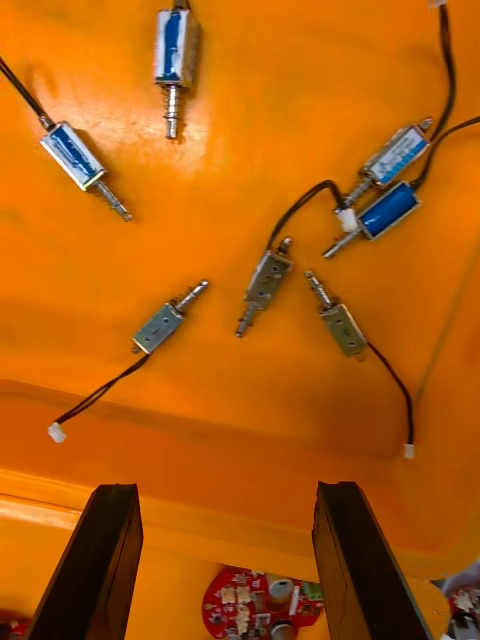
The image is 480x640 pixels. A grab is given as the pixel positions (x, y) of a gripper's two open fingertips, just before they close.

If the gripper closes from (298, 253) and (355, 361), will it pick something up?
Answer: No

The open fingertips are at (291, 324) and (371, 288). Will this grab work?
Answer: Yes

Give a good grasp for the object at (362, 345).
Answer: [[301, 324], [360, 291]]

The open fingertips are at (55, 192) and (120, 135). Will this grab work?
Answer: Yes

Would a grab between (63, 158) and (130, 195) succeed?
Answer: No

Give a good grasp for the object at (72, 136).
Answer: [[68, 197], [126, 156]]

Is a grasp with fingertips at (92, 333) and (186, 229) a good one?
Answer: No

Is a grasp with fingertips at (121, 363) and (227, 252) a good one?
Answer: Yes

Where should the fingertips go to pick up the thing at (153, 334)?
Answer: [[150, 288], [198, 333]]

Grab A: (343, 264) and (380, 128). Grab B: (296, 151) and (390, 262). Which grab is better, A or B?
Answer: B

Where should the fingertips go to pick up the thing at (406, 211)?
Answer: [[275, 187], [341, 272]]

